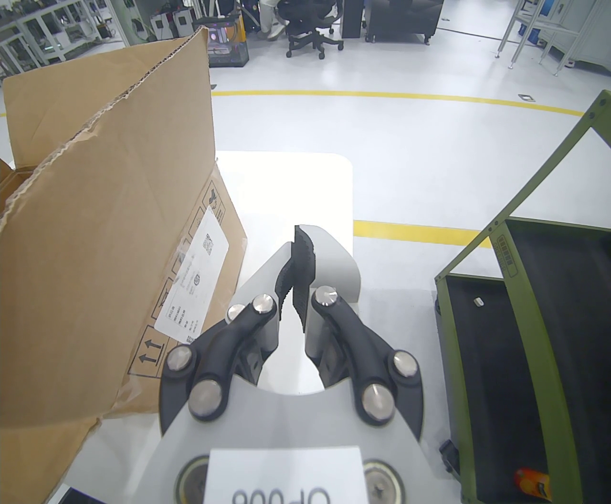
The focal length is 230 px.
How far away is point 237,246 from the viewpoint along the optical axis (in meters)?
0.341

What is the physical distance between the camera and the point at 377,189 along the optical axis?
127.6 cm

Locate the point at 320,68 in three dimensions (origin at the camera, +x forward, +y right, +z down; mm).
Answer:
(2238, 273, -1806)

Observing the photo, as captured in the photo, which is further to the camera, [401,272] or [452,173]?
[452,173]

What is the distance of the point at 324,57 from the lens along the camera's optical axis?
2.396 metres

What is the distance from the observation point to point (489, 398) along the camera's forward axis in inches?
24.88

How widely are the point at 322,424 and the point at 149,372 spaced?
16.8cm

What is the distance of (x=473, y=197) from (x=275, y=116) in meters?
1.472

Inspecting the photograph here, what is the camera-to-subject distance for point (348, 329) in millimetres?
78

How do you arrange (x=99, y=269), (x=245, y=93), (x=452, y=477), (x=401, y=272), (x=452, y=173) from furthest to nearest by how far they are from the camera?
1. (x=245, y=93)
2. (x=452, y=173)
3. (x=401, y=272)
4. (x=452, y=477)
5. (x=99, y=269)

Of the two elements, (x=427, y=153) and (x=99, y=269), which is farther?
(x=427, y=153)

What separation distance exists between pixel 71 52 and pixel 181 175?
5.810m

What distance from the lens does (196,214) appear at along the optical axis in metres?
0.215

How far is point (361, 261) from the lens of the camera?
1040 millimetres

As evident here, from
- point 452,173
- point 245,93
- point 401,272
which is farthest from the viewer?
point 245,93

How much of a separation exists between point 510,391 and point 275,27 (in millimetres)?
3999

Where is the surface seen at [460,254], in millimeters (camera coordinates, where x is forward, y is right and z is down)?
(706, 534, 25)

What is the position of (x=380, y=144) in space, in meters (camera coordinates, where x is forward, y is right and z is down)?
(1.505, 0.581, -0.686)

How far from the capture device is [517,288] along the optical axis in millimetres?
479

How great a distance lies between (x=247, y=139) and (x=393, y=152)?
3.285 ft

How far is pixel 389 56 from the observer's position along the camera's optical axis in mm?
2338

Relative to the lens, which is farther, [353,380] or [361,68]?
[361,68]

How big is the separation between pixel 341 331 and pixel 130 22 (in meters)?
4.130
